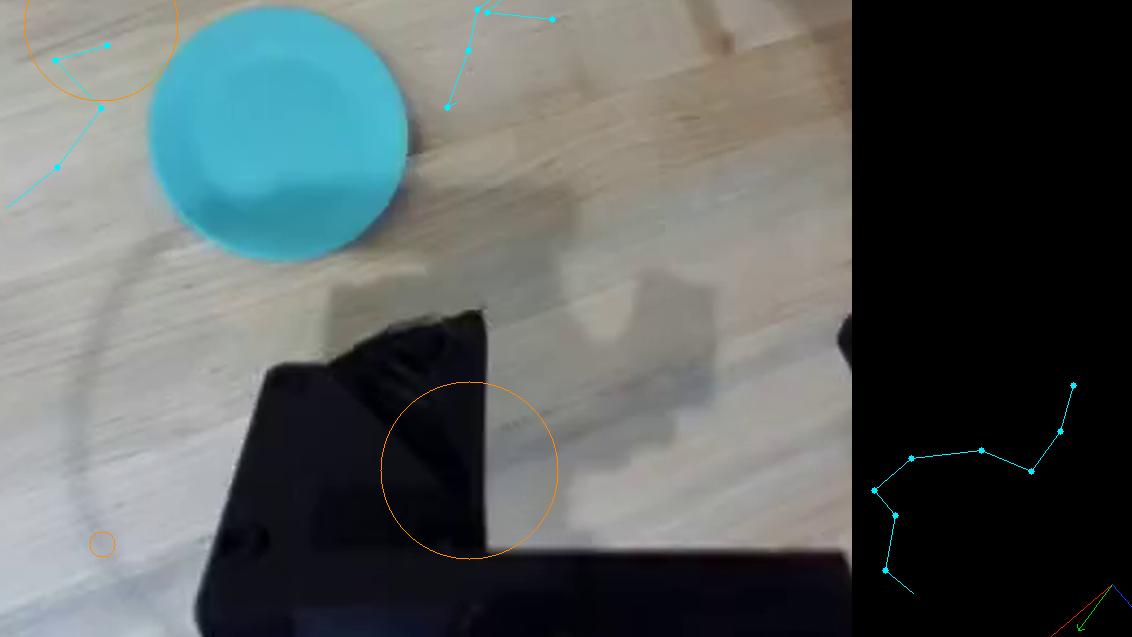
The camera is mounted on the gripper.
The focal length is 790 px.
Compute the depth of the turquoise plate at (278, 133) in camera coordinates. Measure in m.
0.363 m.
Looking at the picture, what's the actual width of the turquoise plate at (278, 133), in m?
0.116 m.
